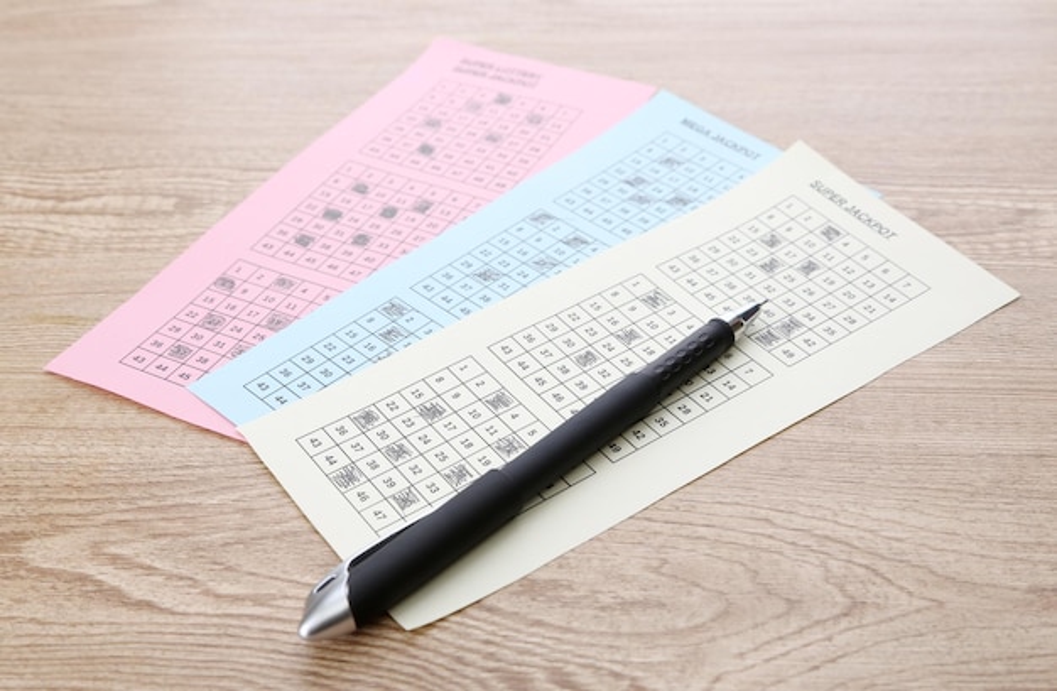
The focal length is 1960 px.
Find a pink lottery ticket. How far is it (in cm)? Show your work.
Pixel: (346, 217)
Opposite edges: (78, 379), (574, 70)
Size in pixels = sqrt((574 - 78)**2 + (379 - 70)**2) = 584 px
True size ~ 14.7 cm
Depth = focal length * true size / size in pixels = 1960 * 14.7 / 584 = 49.3 cm
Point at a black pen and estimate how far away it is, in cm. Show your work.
Pixel: (502, 489)
Opposite edges: (303, 634), (762, 303)
Size in pixels = sqrt((762 - 303)**2 + (634 - 303)**2) = 566 px
True size ~ 11.2 cm
Depth = focal length * true size / size in pixels = 1960 * 11.2 / 566 = 38.8 cm
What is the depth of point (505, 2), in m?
0.58
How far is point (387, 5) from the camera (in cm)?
58.0
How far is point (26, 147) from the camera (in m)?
0.52
